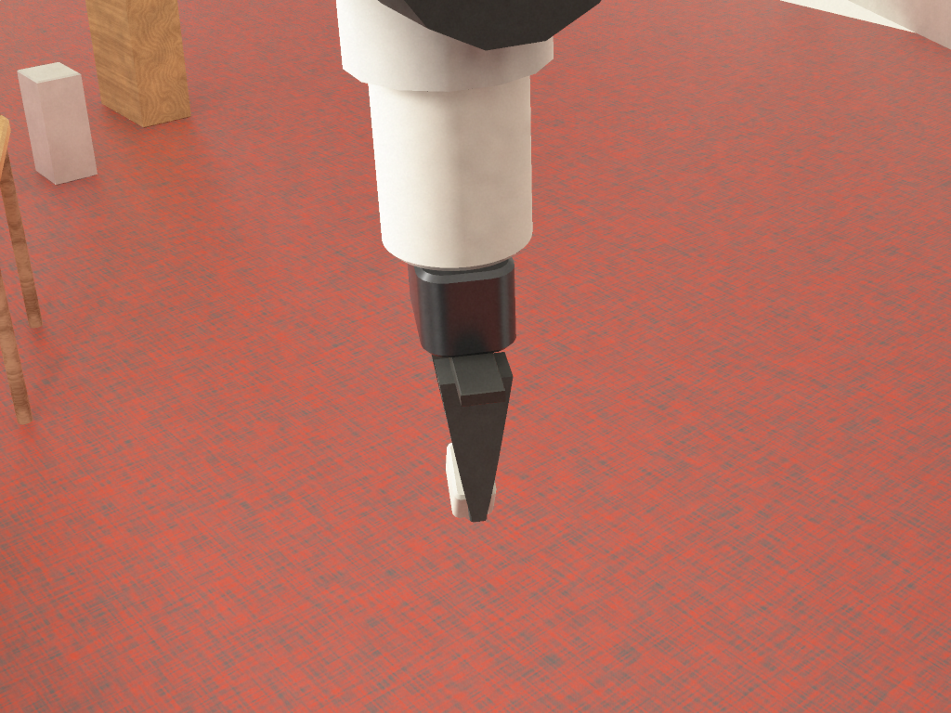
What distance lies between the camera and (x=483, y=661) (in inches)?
67.54

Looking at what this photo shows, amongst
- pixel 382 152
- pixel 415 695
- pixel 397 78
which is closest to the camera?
pixel 397 78

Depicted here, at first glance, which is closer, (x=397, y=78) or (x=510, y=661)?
(x=397, y=78)

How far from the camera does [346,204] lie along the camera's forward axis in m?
3.125

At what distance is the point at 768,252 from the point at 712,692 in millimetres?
1461

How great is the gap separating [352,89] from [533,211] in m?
1.128

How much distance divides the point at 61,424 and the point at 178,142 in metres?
1.485

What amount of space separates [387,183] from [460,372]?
0.263ft

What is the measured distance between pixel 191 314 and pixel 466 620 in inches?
44.26

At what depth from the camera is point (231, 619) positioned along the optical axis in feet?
5.865

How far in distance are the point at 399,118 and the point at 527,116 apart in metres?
0.051

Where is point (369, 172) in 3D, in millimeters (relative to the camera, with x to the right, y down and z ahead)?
(-292, -506, 3319)

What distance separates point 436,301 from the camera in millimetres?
477

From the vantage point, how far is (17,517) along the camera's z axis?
1996 millimetres

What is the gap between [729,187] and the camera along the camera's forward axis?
323.0cm

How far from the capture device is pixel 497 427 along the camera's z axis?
0.508 meters

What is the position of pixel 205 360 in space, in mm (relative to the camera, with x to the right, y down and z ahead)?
(-544, 8, 2438)

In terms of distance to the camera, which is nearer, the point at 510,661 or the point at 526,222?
the point at 526,222

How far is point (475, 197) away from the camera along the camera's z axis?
18.02 inches

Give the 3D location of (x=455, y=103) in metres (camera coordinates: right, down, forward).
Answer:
(-0.007, -0.092, 0.437)

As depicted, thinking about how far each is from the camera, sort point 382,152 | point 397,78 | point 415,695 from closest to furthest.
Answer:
1. point 397,78
2. point 382,152
3. point 415,695

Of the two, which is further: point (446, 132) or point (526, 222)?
point (526, 222)

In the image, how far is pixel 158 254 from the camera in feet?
9.392
